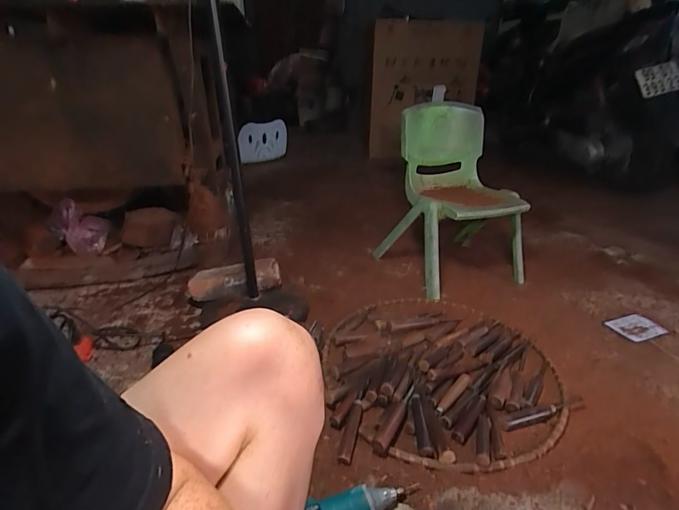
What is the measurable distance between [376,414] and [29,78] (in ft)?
4.572

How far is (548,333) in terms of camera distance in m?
1.071

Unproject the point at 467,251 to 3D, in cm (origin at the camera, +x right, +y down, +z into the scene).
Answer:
(48.9, -1.5, 156.5)

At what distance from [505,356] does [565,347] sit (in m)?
0.196

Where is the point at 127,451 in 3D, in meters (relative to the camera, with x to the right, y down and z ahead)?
(-0.128, 0.119, 0.247)

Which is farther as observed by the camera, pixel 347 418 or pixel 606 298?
pixel 606 298

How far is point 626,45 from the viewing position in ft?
6.207

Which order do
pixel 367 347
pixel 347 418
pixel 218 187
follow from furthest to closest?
pixel 218 187, pixel 367 347, pixel 347 418

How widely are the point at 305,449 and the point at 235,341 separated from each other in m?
0.119

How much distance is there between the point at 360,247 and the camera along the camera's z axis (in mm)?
1487

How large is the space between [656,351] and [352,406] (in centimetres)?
80.7

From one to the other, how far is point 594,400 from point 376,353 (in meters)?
0.480

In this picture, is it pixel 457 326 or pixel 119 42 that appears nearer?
pixel 457 326

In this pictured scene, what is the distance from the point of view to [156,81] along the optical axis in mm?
1284

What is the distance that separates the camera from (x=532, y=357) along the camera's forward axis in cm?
95.9

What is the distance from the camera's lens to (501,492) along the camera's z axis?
0.649m

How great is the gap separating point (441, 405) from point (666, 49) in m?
2.107

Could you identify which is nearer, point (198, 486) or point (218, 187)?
point (198, 486)

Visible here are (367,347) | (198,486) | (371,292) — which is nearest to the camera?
(198,486)

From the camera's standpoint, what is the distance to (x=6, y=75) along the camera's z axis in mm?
1232

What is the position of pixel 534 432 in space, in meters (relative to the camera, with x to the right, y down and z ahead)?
(0.364, 0.330, 0.761)

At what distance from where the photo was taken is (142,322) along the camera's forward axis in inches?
43.22

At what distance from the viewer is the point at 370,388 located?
801 millimetres
